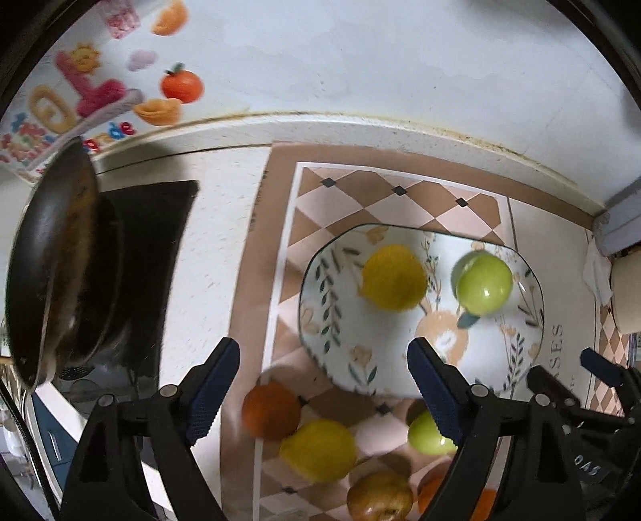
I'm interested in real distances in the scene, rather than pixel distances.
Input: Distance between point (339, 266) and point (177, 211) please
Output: I get 8.7 inches.
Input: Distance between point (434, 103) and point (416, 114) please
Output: I get 1.1 inches.
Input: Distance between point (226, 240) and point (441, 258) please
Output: I get 9.2 inches.
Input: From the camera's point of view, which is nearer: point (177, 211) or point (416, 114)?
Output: That would be point (416, 114).
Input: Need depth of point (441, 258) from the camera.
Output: Estimated at 9.1 inches.
